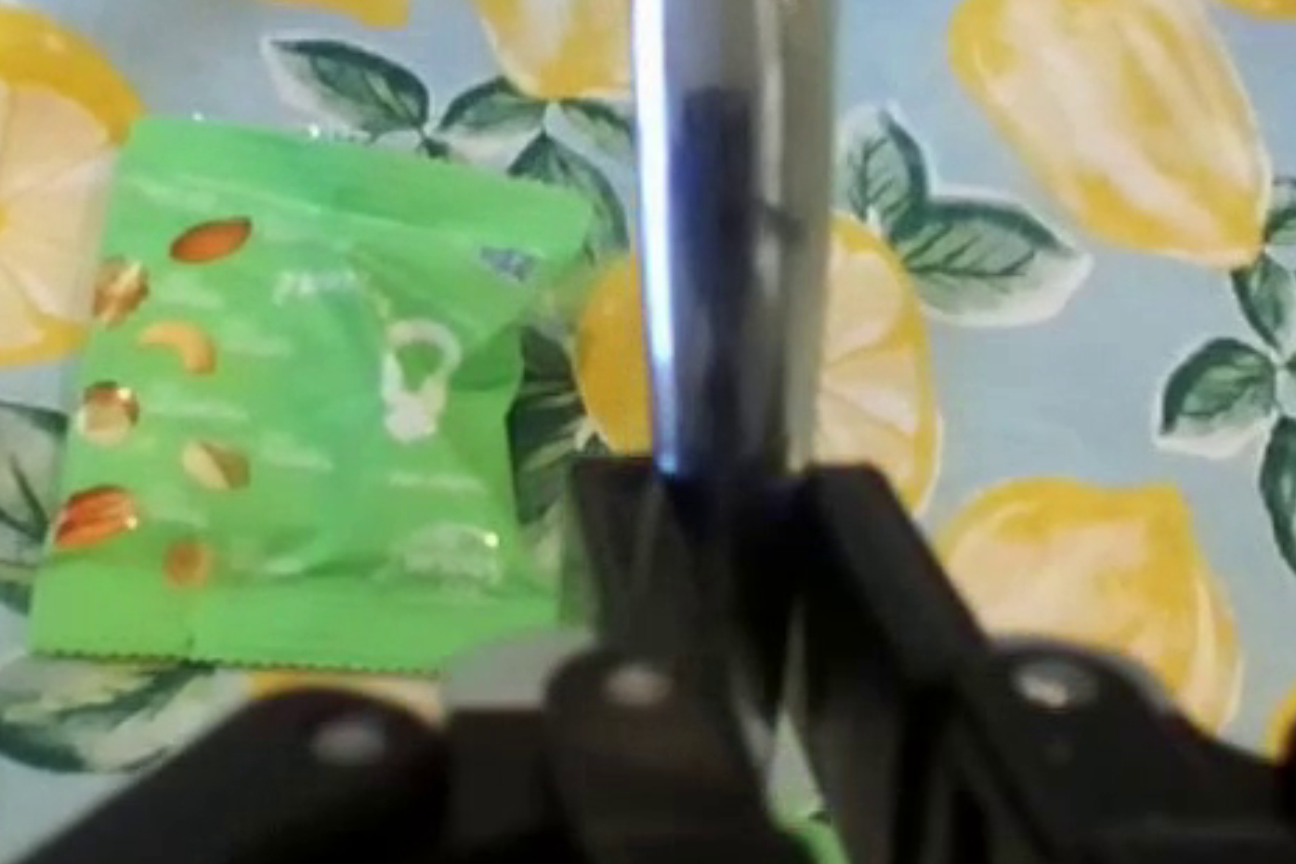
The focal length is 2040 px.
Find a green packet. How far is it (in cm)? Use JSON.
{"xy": [330, 271], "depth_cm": 35.3}
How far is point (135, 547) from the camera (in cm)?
34.2
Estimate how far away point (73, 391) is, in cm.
35.8
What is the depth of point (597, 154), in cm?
40.9
